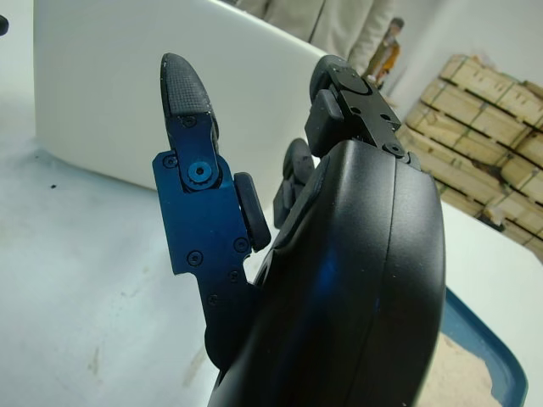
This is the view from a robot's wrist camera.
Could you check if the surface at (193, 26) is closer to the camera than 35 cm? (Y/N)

Y

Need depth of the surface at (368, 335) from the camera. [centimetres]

approximately 5.1 cm

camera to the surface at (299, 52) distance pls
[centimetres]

approximately 19.4 cm

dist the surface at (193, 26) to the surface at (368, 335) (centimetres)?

approximately 21.3 cm

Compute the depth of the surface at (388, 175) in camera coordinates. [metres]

approximately 0.070 m

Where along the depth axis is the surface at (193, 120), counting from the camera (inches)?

approximately 3.1 in

